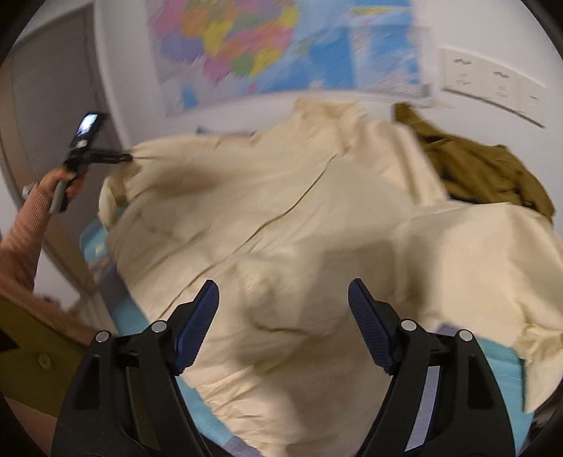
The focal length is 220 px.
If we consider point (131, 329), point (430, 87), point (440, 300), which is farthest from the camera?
point (430, 87)

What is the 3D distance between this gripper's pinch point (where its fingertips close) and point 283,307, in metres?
0.062

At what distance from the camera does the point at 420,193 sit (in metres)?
0.240

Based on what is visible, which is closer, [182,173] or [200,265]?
[200,265]

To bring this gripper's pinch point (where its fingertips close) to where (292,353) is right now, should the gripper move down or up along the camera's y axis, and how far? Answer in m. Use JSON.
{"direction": "down", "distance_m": 0.057}

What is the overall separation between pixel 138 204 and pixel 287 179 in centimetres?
29.7

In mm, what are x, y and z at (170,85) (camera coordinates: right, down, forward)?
(-437, -561, 627)

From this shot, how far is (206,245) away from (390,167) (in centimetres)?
27.4

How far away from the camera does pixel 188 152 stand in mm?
419

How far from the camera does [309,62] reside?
1.209ft

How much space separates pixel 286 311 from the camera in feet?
0.582

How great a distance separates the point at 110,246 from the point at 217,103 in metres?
0.532

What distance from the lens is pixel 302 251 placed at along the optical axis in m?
0.241

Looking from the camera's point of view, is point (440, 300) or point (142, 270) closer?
point (440, 300)

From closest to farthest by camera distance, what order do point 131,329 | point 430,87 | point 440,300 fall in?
point 440,300, point 131,329, point 430,87

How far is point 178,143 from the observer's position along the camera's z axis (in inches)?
16.56

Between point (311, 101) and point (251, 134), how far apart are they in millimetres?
196

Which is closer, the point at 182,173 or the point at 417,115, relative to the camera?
the point at 417,115

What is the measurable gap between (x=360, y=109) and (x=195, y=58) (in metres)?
0.541

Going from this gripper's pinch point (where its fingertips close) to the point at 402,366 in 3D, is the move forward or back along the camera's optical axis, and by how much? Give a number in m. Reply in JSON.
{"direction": "back", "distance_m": 0.079}

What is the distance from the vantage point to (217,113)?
0.616 meters

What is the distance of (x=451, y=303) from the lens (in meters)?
0.116

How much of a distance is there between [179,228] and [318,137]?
13.29 inches

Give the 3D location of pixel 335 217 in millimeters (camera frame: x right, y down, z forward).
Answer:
(68, -15, 277)

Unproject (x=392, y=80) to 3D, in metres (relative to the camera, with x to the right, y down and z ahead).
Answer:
(0.223, -0.303, 0.324)

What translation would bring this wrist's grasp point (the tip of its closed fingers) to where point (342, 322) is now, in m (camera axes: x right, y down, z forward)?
(0.048, 0.041, 0.034)

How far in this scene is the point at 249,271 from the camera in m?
0.220
